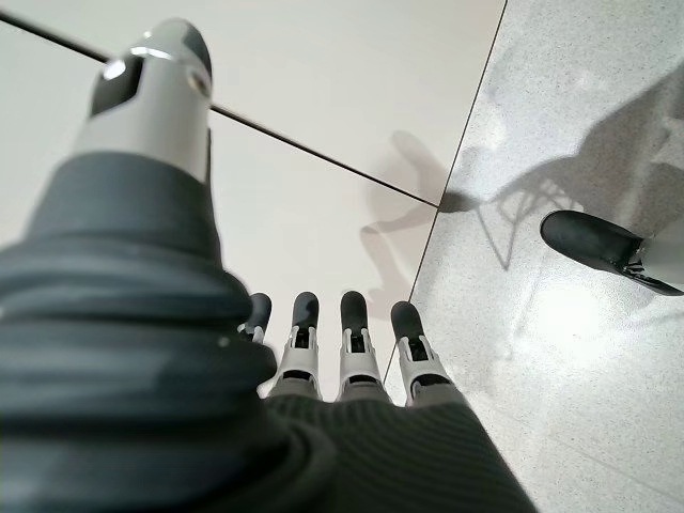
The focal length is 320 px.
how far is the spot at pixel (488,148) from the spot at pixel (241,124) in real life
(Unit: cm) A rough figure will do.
The distance is about 52cm.
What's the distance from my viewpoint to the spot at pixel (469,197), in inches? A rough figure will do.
23in or so.
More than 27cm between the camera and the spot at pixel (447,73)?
Yep.
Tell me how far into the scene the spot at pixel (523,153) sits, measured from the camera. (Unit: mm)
Close to 531mm.
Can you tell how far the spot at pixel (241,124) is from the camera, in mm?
That's 186mm.
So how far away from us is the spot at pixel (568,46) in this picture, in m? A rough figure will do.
Roughly 0.49m.
